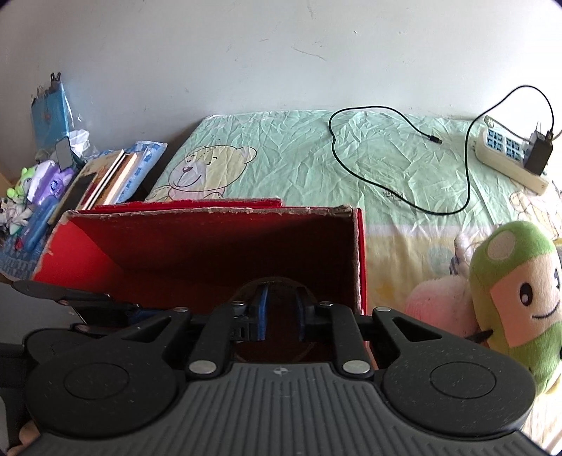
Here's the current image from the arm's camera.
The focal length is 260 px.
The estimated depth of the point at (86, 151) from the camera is twenty-three inches.
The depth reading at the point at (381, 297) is ten inches.
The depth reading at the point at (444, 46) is thirteen inches.
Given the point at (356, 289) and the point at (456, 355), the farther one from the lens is the point at (356, 289).
